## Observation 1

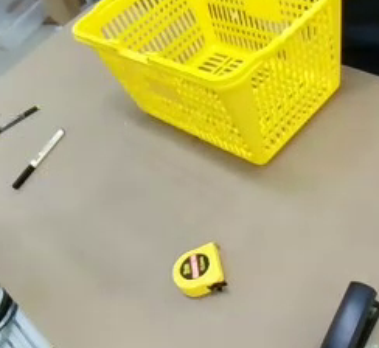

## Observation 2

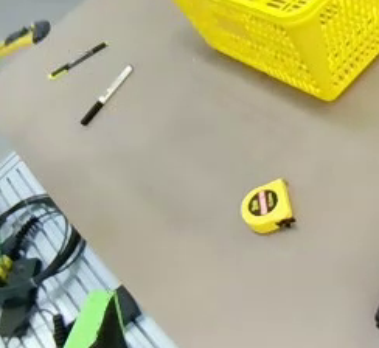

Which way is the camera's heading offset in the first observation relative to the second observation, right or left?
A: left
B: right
B
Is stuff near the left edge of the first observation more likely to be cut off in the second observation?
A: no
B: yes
A
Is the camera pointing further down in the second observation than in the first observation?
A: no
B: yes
B
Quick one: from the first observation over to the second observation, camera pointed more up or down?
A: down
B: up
A
